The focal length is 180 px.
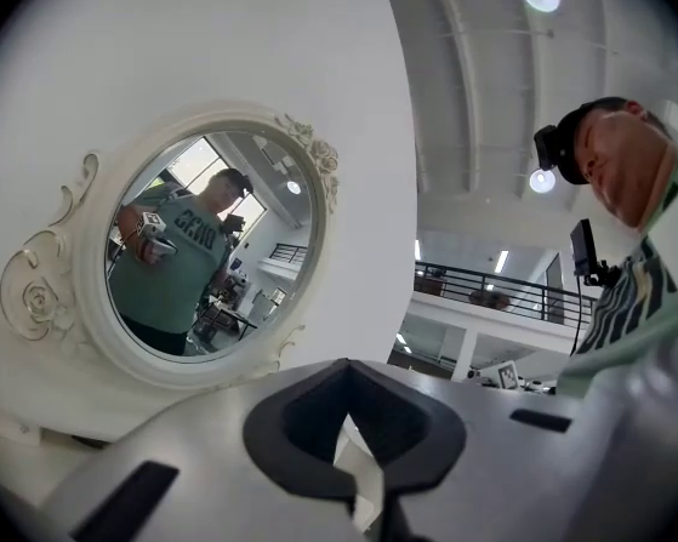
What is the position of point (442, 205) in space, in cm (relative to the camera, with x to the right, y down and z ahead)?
(321.1, -206.2, 507.2)

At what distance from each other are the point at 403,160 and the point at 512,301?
445.6 centimetres

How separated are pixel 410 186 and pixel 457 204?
4.899 m

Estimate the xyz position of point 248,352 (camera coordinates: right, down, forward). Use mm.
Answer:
(-233, 207, 421)

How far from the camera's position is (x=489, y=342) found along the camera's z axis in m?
3.050

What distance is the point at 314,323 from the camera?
23.69 inches

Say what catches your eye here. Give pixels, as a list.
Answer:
- mirror (191, 252)

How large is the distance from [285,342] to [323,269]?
24.8cm

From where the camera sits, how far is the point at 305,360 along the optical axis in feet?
1.951

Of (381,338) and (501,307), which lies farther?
(501,307)

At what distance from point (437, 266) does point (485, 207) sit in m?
2.641

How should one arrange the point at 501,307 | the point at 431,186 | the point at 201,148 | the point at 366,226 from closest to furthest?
the point at 201,148 → the point at 366,226 → the point at 501,307 → the point at 431,186

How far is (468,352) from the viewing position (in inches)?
104.57

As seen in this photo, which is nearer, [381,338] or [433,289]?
[381,338]

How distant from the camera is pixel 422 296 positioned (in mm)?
3688

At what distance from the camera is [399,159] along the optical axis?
3.232ft

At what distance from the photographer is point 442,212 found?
5.169 metres

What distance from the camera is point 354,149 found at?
0.595m
